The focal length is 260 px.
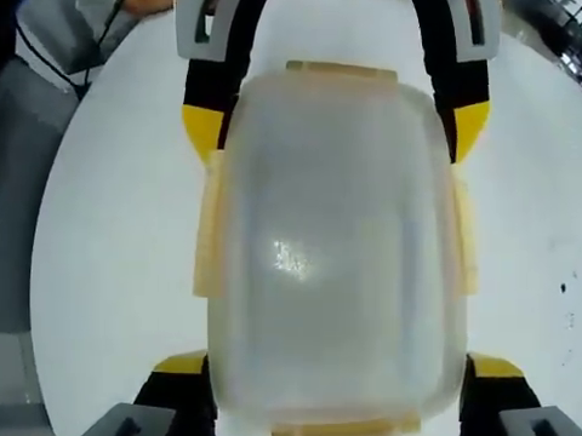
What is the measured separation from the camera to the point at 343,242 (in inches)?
4.68

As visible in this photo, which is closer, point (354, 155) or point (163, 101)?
point (354, 155)

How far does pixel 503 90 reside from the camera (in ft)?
0.726

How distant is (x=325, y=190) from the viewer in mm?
127

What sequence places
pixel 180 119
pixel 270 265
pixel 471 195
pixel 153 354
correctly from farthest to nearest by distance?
1. pixel 180 119
2. pixel 471 195
3. pixel 153 354
4. pixel 270 265

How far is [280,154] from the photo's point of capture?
5.23 inches

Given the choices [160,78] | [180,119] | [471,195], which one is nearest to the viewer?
[471,195]

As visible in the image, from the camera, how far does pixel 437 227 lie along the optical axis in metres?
0.116

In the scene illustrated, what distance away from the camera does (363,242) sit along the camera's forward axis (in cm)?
11.8

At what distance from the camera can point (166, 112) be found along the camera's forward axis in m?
0.211

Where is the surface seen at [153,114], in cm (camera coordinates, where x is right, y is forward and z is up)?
(-13.7, 21.2, 10.3)

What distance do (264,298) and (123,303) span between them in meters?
0.133

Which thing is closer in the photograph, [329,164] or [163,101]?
[329,164]

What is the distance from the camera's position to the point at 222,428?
0.132 metres

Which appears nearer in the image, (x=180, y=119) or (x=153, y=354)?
(x=153, y=354)

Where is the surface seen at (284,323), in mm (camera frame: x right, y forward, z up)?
(-4, 108, -47)

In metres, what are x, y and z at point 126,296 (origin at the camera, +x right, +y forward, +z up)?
(-0.130, 0.163, -0.055)

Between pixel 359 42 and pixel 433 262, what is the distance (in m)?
0.254

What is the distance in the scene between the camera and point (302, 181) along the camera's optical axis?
129 millimetres

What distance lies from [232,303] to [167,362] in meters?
0.042

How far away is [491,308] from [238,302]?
18.7 centimetres

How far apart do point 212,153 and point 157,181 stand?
99 millimetres

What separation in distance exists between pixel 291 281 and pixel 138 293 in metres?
0.128
